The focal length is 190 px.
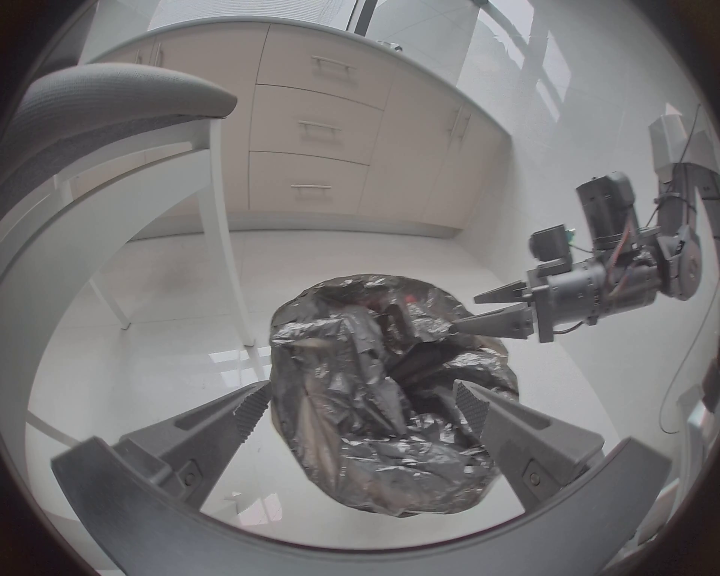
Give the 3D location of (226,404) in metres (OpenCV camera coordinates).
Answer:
(-0.053, 0.046, 0.061)

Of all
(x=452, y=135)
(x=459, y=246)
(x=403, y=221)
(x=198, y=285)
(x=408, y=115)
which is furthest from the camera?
(x=459, y=246)

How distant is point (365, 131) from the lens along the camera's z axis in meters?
0.59

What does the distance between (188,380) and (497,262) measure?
141.6 centimetres

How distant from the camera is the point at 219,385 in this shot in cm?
31.4

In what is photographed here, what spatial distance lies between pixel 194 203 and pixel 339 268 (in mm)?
599

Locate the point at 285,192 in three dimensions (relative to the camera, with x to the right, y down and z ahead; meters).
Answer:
(-0.272, -0.364, 0.657)

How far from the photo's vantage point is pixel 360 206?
2.689ft

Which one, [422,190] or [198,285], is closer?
[198,285]

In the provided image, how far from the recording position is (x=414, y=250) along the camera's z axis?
38.36 inches

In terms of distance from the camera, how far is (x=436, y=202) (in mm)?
941

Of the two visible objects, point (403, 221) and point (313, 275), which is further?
point (403, 221)

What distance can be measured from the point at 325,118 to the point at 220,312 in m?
0.69

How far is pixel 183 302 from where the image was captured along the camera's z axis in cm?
42.2

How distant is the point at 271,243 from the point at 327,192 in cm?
30.4

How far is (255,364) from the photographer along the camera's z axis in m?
0.37

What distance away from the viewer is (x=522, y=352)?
58.3 centimetres

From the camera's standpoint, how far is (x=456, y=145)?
2.397 ft

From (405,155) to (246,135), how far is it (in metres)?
0.62

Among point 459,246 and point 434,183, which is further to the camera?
point 459,246

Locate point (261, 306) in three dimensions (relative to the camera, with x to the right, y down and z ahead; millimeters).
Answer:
(-260, 47, 492)

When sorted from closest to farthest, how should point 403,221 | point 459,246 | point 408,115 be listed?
point 408,115, point 403,221, point 459,246

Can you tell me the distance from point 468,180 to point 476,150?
0.17 metres
